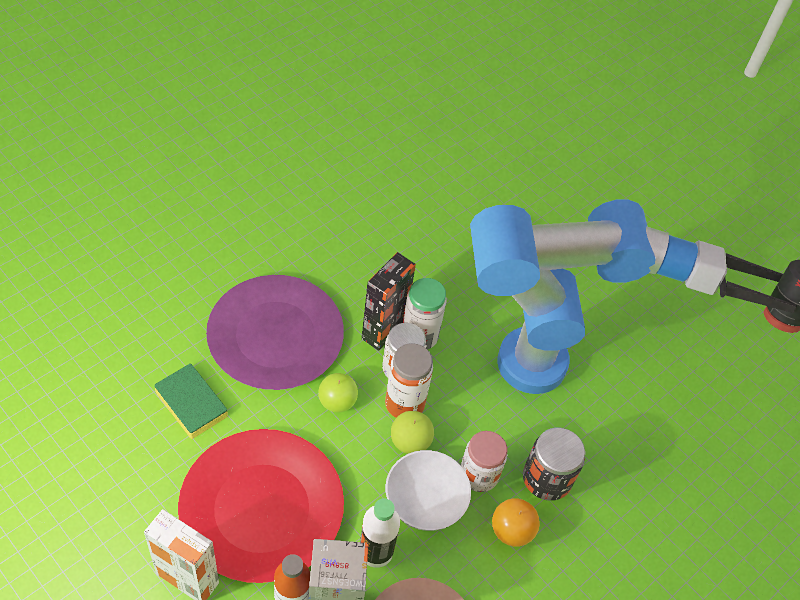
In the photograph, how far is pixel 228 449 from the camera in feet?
5.729

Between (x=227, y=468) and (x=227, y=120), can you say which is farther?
(x=227, y=120)

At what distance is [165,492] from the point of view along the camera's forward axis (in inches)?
67.42

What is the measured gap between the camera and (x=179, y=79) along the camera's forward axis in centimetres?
224.0

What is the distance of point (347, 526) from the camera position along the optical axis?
170.7cm

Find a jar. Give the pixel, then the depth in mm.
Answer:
(554, 464), 1679 mm

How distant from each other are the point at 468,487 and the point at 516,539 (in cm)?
11.5

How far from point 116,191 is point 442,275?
65.7 cm

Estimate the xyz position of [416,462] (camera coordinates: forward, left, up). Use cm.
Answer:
(175.5, -2.7, -27.1)

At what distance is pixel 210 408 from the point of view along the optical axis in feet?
5.823

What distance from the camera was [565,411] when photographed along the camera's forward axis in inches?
73.37

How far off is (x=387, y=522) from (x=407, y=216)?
72.1 centimetres

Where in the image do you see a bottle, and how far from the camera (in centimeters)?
[292, 579], 150.3 centimeters

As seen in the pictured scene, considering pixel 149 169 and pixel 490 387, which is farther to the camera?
pixel 149 169

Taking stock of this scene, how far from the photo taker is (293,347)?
6.182ft

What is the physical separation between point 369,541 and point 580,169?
38.24 inches

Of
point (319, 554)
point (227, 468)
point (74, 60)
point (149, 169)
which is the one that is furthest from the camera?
point (74, 60)

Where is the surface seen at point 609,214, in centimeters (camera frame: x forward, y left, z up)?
(175.7, -34.9, 14.3)

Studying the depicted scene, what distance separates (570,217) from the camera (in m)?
2.118
